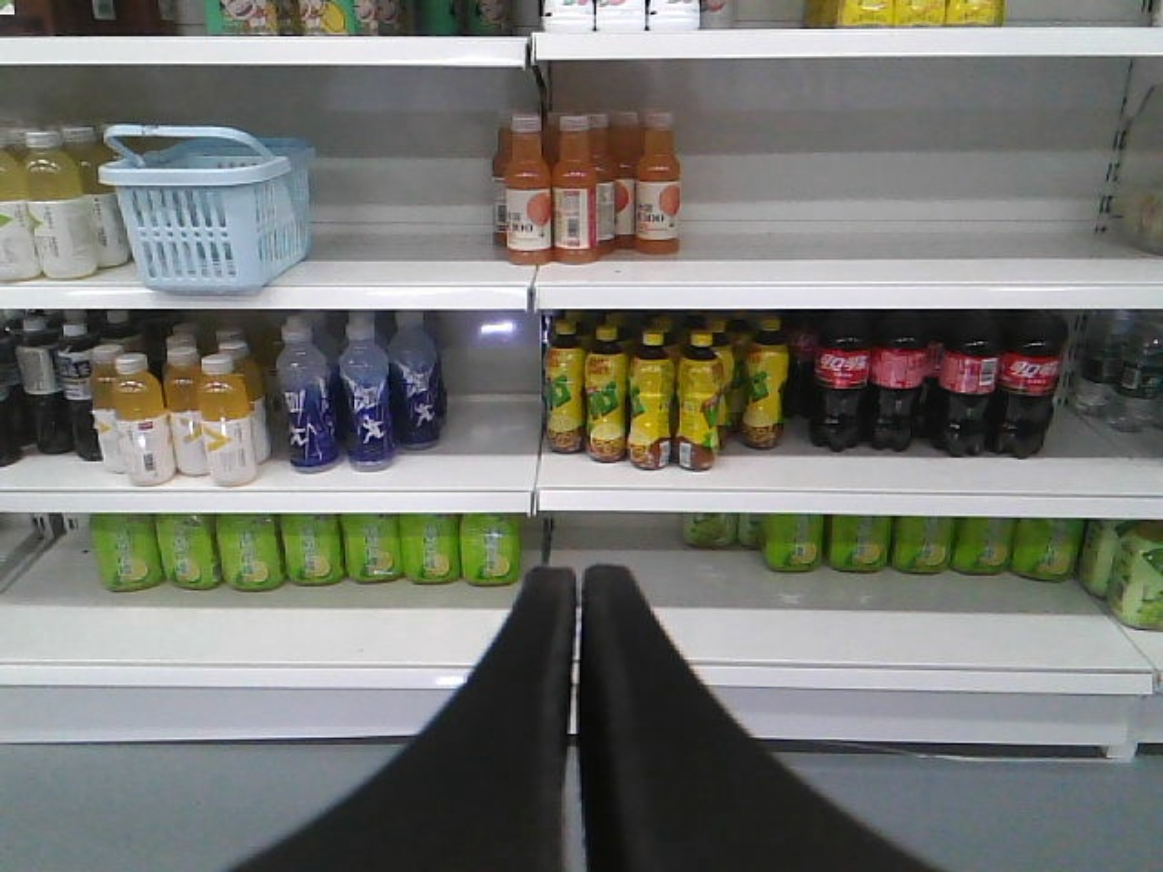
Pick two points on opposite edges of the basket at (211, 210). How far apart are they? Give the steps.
Real size ≈ 23.5 cm
Edge pixels: (121, 208), (308, 213)
Size in pixels = √((308 - 121)² + (213 - 208)²) = 187 px
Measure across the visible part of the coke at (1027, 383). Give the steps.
Real size ≈ 7.4 cm
Edge pixels: (1000, 378), (1054, 389)
Size in pixels = √((1054 - 1000)² + (389 - 378)²) = 55 px
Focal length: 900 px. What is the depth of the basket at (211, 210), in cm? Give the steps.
Depth = focal length · real size / size in pixels = 900 · 23.5 / 187 = 113.1 cm
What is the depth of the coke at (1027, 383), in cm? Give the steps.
Depth = focal length · real size / size in pixels = 900 · 7.4 / 55 = 121.1 cm
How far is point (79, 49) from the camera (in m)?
1.034
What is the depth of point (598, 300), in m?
1.099
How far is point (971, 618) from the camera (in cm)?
135.6
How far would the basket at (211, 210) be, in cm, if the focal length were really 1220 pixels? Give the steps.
Depth = focal length · real size / size in pixels = 1220 · 23.5 / 187 = 153.3 cm
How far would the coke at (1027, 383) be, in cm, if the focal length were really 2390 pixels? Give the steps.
Depth = focal length · real size / size in pixels = 2390 · 7.4 / 55 = 321.6 cm
